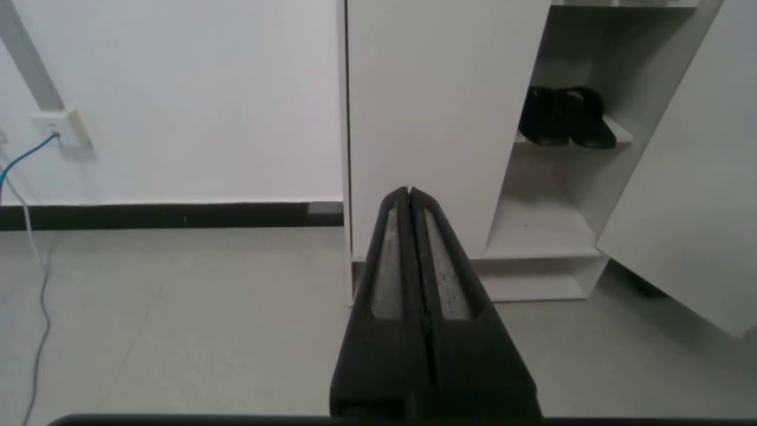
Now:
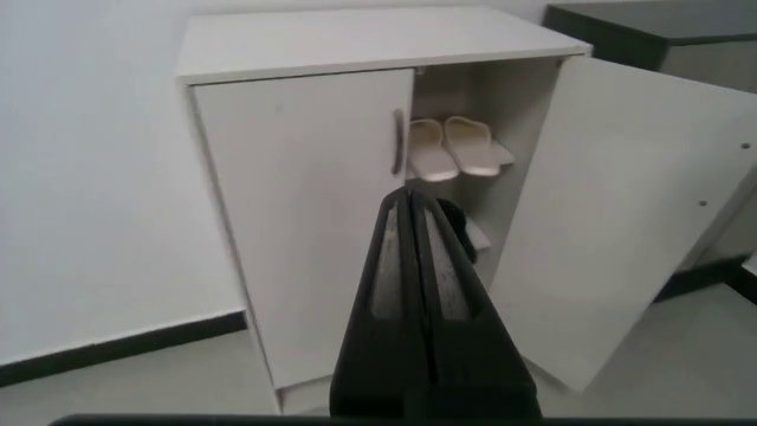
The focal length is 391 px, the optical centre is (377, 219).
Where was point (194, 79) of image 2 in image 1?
out of view
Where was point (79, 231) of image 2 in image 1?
[194, 65]
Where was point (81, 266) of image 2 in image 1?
[188, 109]
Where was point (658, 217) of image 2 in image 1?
out of view
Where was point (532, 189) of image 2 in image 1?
[725, 23]
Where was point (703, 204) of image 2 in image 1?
out of view
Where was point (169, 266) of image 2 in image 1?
[267, 128]
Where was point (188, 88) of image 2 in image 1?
out of view
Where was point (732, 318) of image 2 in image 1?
out of view
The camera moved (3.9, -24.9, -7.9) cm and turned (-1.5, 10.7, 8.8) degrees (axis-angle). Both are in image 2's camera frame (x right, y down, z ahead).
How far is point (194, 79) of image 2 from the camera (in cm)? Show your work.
In image 1: out of view, so can't triangulate
Depth ≈ 34.5 cm
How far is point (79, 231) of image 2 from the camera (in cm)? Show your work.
In image 1: (194, 65)
Lens distortion: small
Corrected for the turn = (194, 65) rotated by (1.5, -10.7, -8.8) degrees = (66, 73)
Parallax in y = 73 - 231 = -158 px
Pixels from centre = 73 - 219 = -146 px
Depth = (focal length * move down - pixels from centre * move ahead) / parallax = (391 * (-24.9) - (-146) * (-7.9)) / (-158) = (-9735.9 - 1153.4) / (-158) = -10889.3 / (-158) = 68.9 cm
